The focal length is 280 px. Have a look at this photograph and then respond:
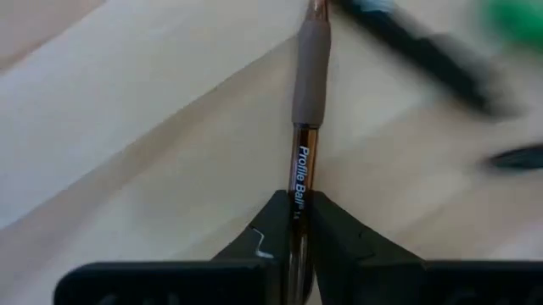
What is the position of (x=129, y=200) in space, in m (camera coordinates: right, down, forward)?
(-0.055, 0.017, 0.105)

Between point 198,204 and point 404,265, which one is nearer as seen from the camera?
point 404,265

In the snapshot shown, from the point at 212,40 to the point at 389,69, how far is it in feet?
0.208

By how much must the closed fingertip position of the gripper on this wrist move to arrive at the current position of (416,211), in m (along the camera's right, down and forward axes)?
(0.047, 0.003, 0.000)

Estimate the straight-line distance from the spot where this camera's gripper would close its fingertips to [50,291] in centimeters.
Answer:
10.8

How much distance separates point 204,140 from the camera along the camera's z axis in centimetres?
10.1

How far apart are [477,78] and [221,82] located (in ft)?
0.303

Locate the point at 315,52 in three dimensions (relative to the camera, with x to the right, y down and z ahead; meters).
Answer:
(0.013, -0.033, 0.088)

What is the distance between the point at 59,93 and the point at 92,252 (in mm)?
62

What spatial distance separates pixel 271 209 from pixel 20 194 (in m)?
0.096

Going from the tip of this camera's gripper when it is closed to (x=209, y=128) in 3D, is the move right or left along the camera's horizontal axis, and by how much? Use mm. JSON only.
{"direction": "left", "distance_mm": 33}

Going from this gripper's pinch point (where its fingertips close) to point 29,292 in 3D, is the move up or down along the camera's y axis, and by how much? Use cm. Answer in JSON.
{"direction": "down", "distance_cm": 3.7}

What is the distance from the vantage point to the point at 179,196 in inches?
4.14

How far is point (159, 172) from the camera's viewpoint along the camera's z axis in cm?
10.3

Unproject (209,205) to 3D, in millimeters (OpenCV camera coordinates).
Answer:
(-25, 19, 106)

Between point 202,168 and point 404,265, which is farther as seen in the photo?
point 202,168

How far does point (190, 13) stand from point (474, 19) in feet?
0.327

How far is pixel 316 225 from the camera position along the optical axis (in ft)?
0.267

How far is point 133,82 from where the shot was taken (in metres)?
0.096

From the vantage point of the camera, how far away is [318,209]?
8.6cm

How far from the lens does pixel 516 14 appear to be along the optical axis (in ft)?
0.302

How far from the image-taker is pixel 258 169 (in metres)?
0.104

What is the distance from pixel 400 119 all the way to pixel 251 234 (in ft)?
0.231

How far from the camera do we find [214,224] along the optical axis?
108 mm
